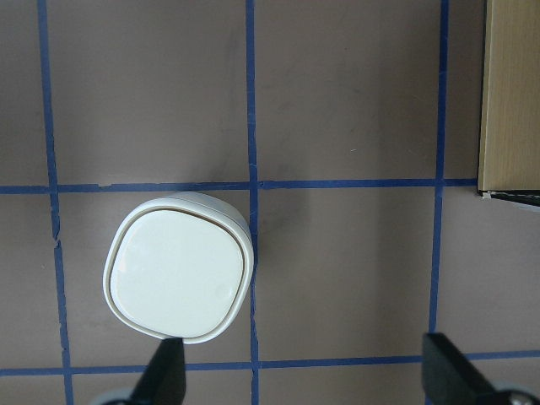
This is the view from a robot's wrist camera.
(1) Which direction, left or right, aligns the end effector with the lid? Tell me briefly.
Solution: In this image, the lid sits on the gripper's left.
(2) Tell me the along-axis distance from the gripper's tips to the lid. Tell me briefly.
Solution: For the fingertips to be even with the lid, the arm must advance 7.7 in.
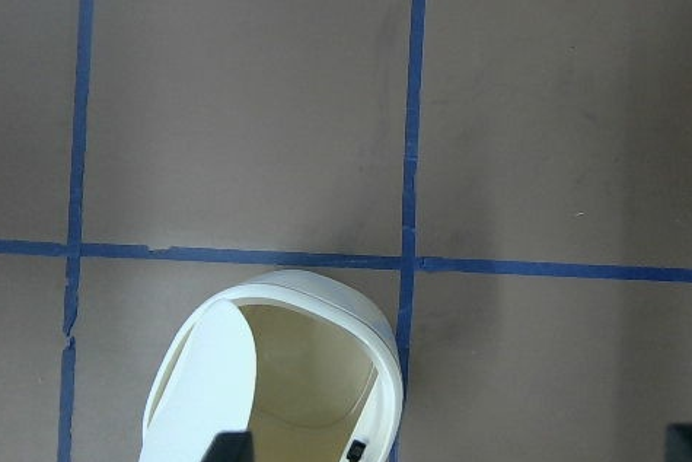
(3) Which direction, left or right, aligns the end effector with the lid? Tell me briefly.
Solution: In this image, the lid sits on the gripper's left.
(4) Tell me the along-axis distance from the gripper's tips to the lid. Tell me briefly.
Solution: For the fingertips to be even with the lid, the arm must advance 7.5 in.
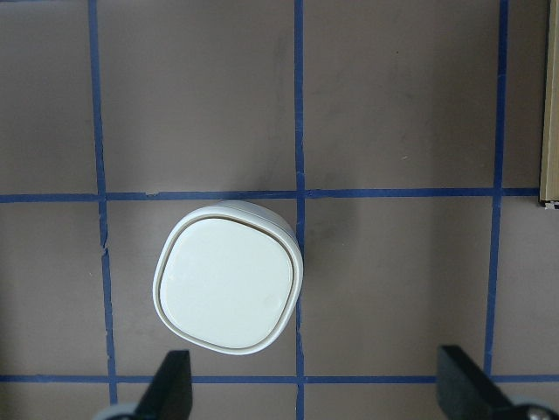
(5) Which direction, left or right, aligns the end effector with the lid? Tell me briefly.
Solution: In this image, the lid sits on the gripper's left.
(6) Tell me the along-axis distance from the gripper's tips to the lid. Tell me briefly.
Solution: For the fingertips to be even with the lid, the arm must advance 8.1 in.
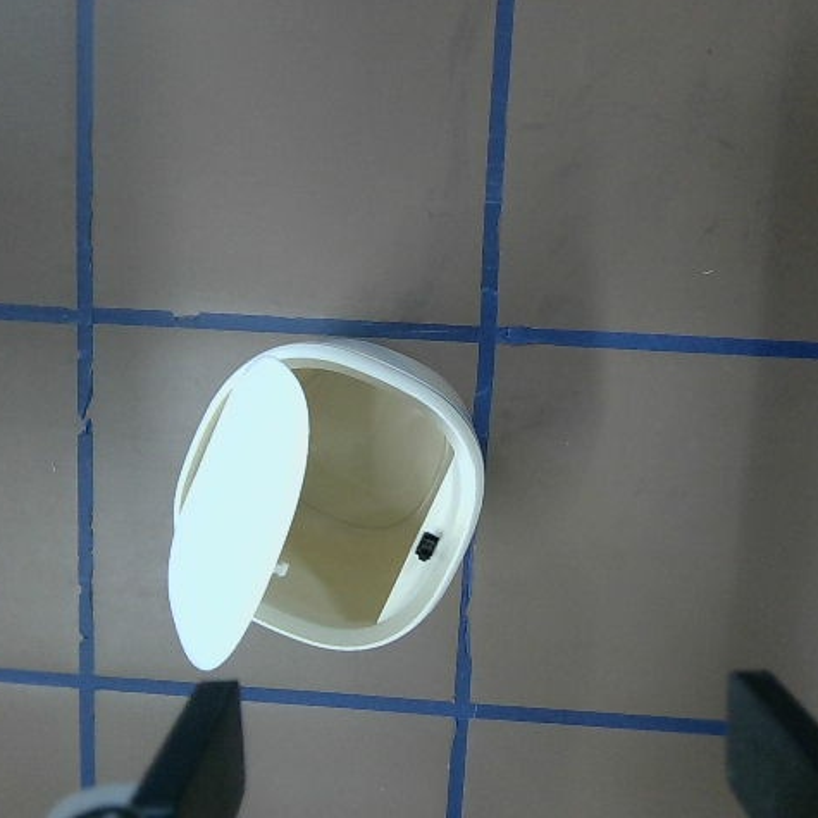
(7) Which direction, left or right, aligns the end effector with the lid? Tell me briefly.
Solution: In this image, the lid sits on the gripper's left.
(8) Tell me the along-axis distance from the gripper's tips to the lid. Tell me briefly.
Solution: For the fingertips to be even with the lid, the arm must advance 6.3 in.
